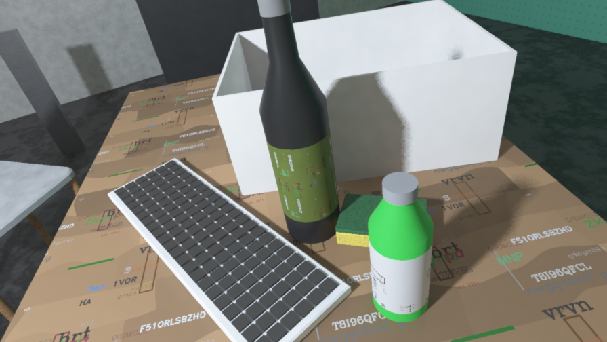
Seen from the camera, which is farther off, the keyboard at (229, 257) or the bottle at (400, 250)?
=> the keyboard
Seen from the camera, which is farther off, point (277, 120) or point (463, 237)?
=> point (463, 237)
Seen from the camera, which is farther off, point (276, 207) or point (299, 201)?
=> point (276, 207)
